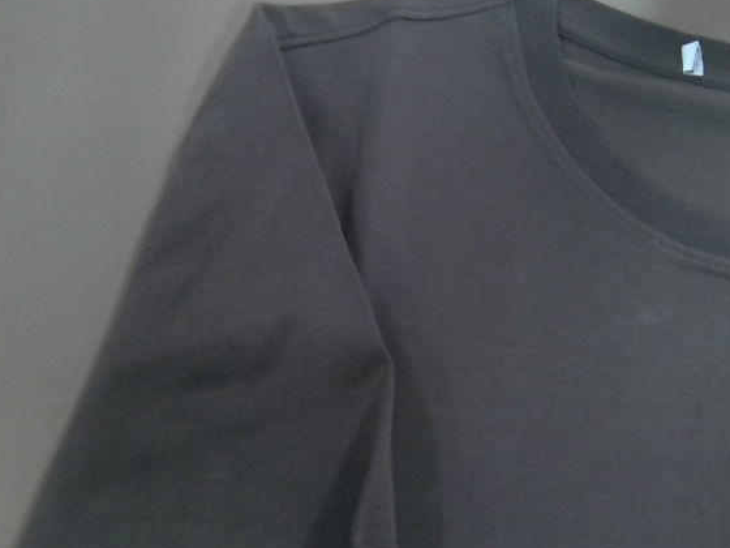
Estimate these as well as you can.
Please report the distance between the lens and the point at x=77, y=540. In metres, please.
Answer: Close to 0.179 metres.
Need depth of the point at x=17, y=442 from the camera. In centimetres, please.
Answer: About 18.3 centimetres.
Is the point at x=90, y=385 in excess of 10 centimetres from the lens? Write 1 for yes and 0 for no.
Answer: 1
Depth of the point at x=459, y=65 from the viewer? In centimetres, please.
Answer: 24.0 centimetres, roughly.
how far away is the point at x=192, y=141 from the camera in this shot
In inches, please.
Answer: I'd estimate 8.5 inches.
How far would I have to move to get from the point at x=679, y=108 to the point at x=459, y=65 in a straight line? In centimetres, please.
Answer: The distance is about 9.3 centimetres.
